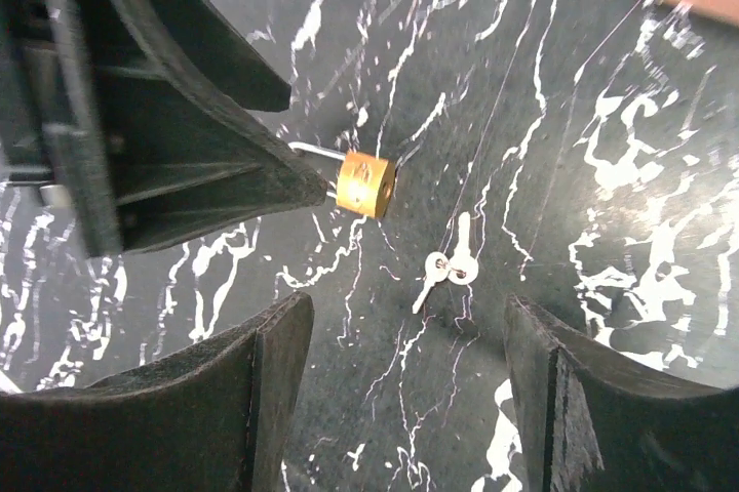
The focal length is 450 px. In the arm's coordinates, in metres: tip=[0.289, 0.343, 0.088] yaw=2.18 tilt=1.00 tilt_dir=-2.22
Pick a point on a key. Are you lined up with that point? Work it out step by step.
Key: at (462, 261)
Where the gripper would land, going straight down: (476, 293)
Error right in the image ≈ -0.007 m
Error up in the image ≈ 0.016 m
Image right, in the arm's axes = (cos(yaw), sin(yaw)) = (cos(2.18), sin(2.18)) = (-0.572, 0.820)
Image up, in the arm's axes = (-sin(yaw), cos(yaw)) = (-0.820, -0.572)
Move = error right * image right + error up * image up = -0.007 * (-0.572, 0.820) + 0.016 * (-0.820, -0.572) = (-0.009, -0.015) m
Target = tip + move = (0.289, 0.343) + (-0.009, -0.015) = (0.280, 0.328) m
Distance to move = sqrt((-0.009)^2 + (-0.015)^2) = 0.017 m
Lined up (within 0.02 m)? 0.017 < 0.02, so yes
